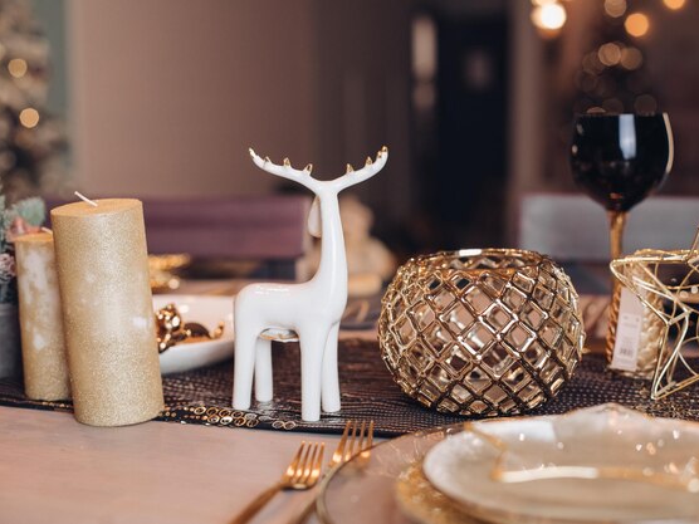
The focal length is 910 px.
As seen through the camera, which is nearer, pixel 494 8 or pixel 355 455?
pixel 355 455

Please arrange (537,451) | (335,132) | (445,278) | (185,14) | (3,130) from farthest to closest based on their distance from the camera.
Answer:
(335,132), (185,14), (3,130), (445,278), (537,451)

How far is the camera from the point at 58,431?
765 mm

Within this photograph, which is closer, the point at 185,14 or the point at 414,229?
the point at 185,14

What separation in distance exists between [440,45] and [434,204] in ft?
4.62

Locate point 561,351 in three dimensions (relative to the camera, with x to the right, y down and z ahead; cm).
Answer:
(18, 7, 75)

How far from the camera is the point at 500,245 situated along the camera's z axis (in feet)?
21.5

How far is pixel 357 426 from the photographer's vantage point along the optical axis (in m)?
0.74

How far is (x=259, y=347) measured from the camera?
82cm

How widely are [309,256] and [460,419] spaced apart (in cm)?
113

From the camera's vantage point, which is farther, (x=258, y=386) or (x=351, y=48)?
(x=351, y=48)

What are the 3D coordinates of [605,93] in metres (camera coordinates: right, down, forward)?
(1.46, -0.96, 5.16)

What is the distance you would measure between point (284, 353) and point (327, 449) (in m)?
0.33

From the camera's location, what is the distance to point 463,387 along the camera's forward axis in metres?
0.74

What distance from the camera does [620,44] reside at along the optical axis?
5207 mm

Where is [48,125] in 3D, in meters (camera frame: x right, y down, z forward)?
(-1.02, -0.46, 3.06)

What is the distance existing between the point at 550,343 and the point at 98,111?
9.69 ft

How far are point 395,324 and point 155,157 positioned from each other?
129 inches

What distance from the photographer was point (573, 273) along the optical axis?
1.66 m

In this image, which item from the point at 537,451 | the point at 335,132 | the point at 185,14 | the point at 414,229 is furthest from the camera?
the point at 335,132

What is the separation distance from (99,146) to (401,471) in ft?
10.0

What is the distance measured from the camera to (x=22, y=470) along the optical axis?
0.67 metres

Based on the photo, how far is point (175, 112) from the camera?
409cm
